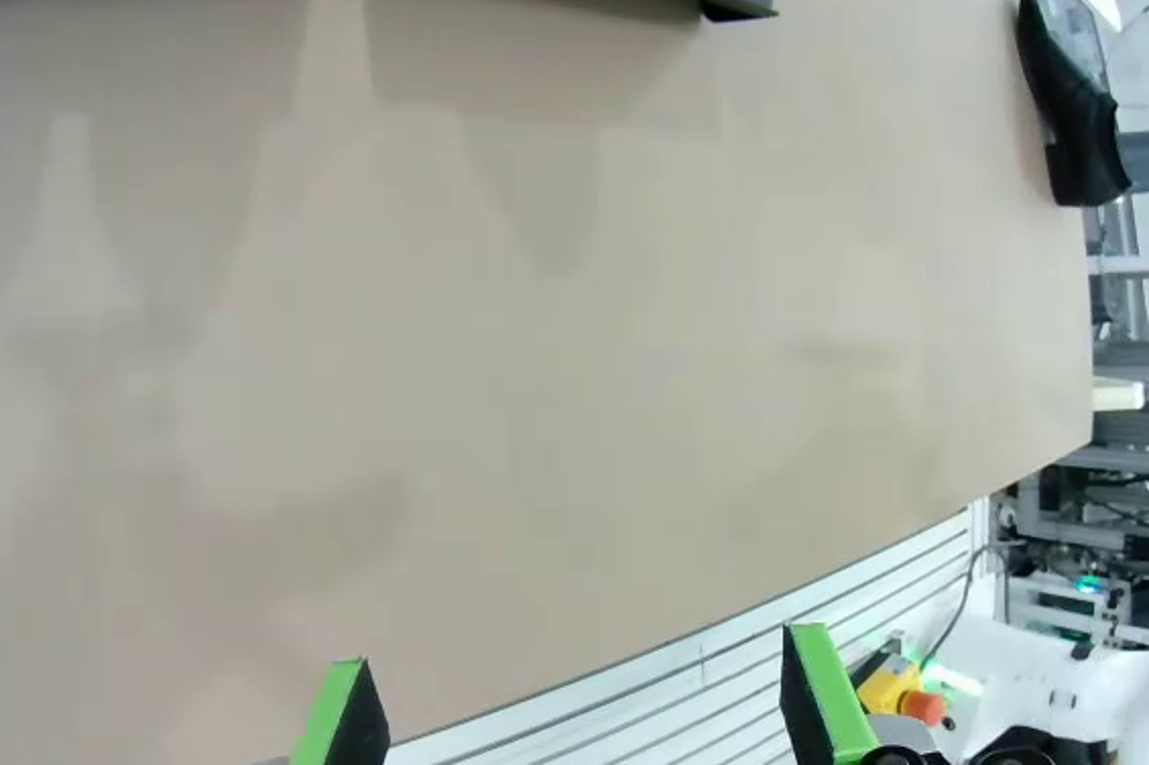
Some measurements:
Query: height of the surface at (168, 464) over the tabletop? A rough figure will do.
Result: approx. 0.00 m
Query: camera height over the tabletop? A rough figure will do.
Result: approx. 0.33 m
